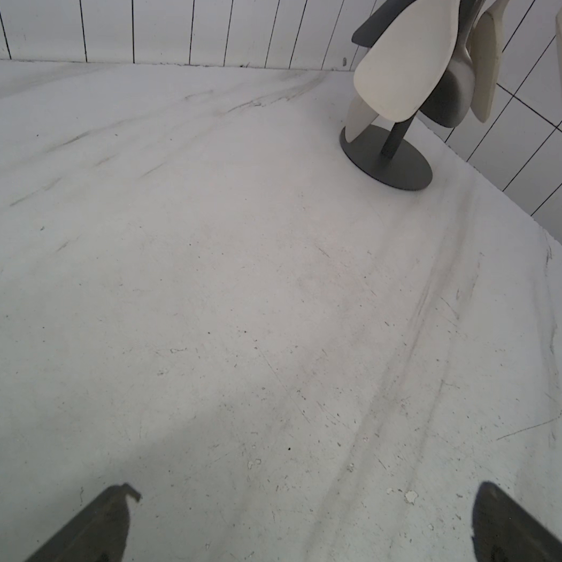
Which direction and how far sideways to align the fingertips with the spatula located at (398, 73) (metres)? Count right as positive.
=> +0.120
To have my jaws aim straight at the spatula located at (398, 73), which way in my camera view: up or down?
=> up
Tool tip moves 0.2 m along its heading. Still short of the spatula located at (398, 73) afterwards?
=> yes
